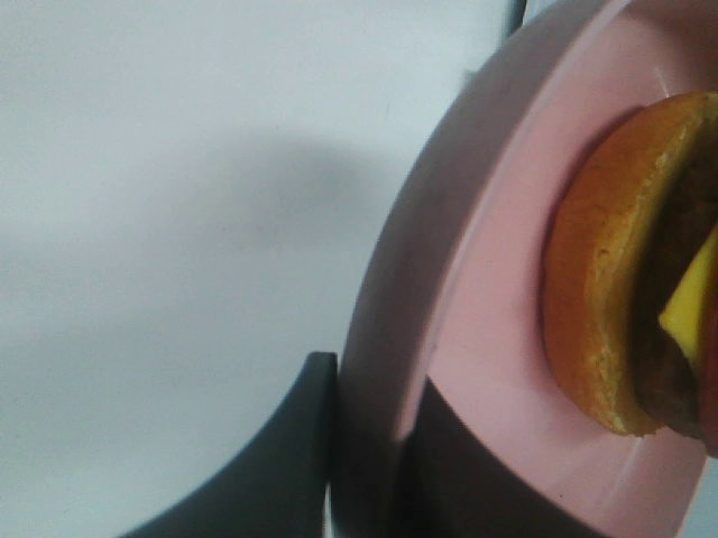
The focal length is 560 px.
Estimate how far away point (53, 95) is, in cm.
23.3
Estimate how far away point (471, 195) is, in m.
0.080
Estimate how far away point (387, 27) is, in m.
0.340
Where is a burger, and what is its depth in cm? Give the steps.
Position in the image: (606, 291)
Endpoints: (629, 118), (629, 434)
Size in pixels = 434 - 118 = 316 px
Actual size: about 8.3 cm
Distance = focal length * actual size / size in pixels = 560 * 8.3 / 316 = 14.7 cm
